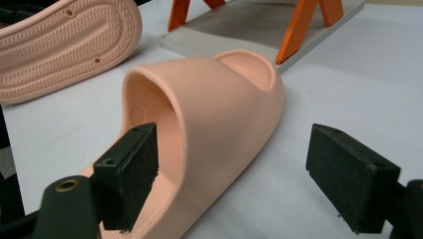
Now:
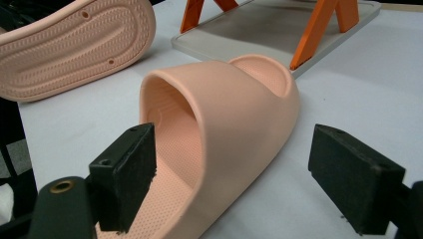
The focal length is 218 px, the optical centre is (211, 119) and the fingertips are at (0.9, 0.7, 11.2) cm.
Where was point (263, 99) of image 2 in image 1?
[247, 93]
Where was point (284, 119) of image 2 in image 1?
[269, 112]
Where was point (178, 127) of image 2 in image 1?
[163, 125]
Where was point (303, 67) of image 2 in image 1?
[289, 61]
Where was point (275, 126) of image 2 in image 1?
[260, 120]
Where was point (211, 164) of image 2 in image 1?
[192, 159]
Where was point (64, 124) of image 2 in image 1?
[50, 126]
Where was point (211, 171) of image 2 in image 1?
[194, 166]
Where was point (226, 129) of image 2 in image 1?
[208, 124]
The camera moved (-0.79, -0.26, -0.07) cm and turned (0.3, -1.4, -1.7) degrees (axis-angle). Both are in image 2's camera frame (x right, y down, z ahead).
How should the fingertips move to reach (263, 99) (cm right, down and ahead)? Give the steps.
Match in image 1: (247, 93)
Lens distortion: small
With the camera's turn undone = (247, 93) rotated by (-0.3, 1.4, 1.7) degrees = (253, 95)
Disparity in x = 253 − 263 = -10 px
Pixels from centre = 253 − 211 = 42 px
Depth = (focal length × move right − pixels from centre × move ahead) ÷ disparity = (218 × (-0.79) − 42 × (-0.07)) ÷ (-10) = (-172.22 − (-2.94)) ÷ (-10) = -169.28 ÷ (-10) = 16.9 cm
Right of the camera = (x − centre x) × depth ÷ focal length = (263 − 211) × 16.9 ÷ 218 = 4.0 cm
Down from the camera = (y − centre y) × depth ÷ focal length = (99 − 119) × 16.9 ÷ 218 = -1.6 cm
Offset = (right, down, depth) − fingertips = (4.0, -1.6, 16.9) − (0.9, 0.7, 11.2) = (3.1, -2.3, 5.7) cm
Between the fingers? no
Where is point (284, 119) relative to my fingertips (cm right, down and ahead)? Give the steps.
Match in image 1: (269, 112)
Lens distortion: small
With the camera's turn undone = (269, 112) rotated by (-0.3, 1.4, 1.7) degrees = (275, 115)
Disparity in x = 275 − 284 = -9 px, too small to triangulate
Depth by eye ≈ 17.2 cm
Right of the camera = (x − centre x) × depth ÷ focal length = (284 − 211) × 17.2 ÷ 218 = 5.8 cm
Down from the camera = (y − centre y) × depth ÷ focal length = (119 − 119) × 17.2 ÷ 218 = 0.0 cm
Offset = (right, down, depth) − fingertips = (5.8, 0.0, 17.2) − (0.9, 0.7, 11.2) = (4.9, -0.7, 6.0) cm
Between the fingers? no
